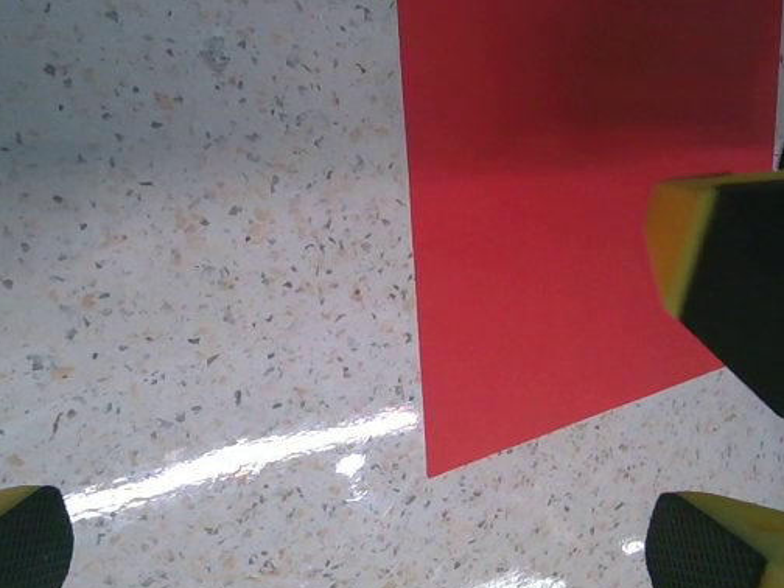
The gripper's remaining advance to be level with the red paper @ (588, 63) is 16.4 cm.
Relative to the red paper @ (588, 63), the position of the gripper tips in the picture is lower.
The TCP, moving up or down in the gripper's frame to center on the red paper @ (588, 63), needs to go 4.9 cm up.
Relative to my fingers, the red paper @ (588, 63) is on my right.
